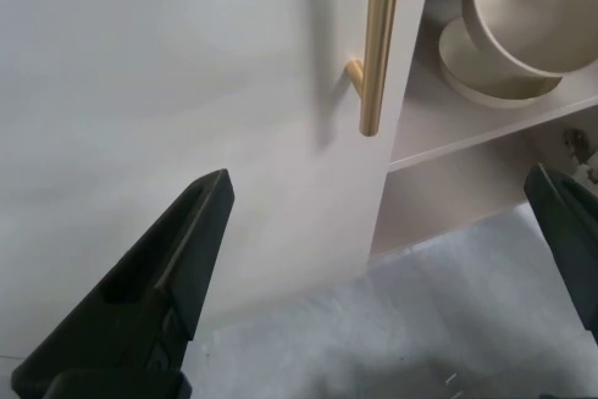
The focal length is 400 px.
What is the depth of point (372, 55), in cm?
19.5
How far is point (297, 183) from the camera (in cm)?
30.6
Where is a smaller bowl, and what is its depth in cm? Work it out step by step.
Position in the image: (500, 89)
Opposite edges: (439, 43), (534, 100)
Size in the image = √((534 - 439)² + (100 - 43)²) = 111 px
Physical size ≈ 12.6 cm
Depth = focal length × physical size / size in the image = 400 × 12.6 / 111 = 45.4 cm
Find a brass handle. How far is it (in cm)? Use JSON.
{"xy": [367, 75], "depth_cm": 20.5}
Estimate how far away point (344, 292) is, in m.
0.73
